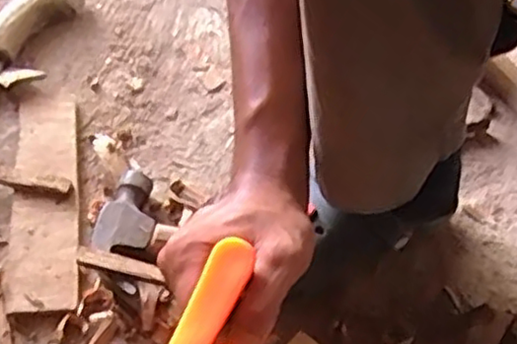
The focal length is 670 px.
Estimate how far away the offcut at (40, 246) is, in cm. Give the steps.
Endpoints: (41, 197), (40, 313)
True size ≈ 10.1 cm
Size in pixels = √((41 - 40)² + (313 - 197)²) = 116 px
Depth = focal length · true size / size in pixels = 670 · 10.1 / 116 = 58.3 cm
